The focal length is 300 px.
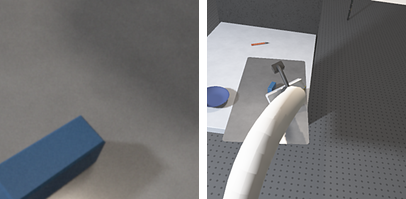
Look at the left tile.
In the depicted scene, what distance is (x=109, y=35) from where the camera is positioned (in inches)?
8.87

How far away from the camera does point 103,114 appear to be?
181mm

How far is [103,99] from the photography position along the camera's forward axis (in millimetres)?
188

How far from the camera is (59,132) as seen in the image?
0.139m

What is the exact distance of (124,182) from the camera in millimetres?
158
